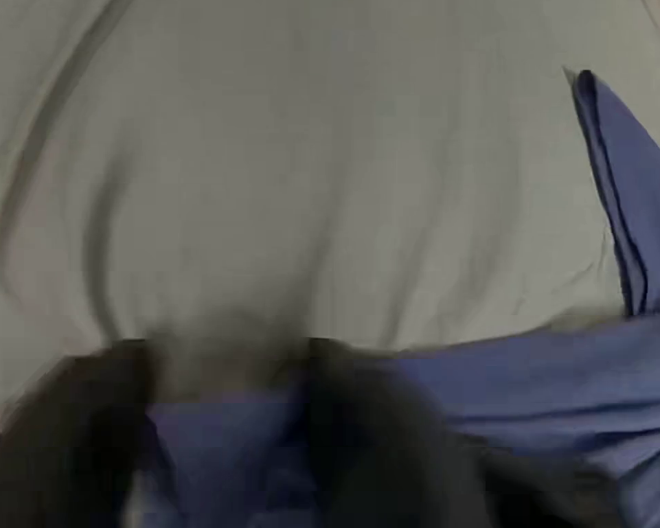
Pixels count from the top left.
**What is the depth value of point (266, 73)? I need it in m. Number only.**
0.123

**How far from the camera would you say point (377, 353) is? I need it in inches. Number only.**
4.7

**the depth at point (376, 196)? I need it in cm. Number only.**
12.8

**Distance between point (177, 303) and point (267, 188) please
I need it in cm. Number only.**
4.4

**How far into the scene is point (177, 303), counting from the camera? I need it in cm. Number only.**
10.1

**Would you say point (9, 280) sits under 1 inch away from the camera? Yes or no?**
No.

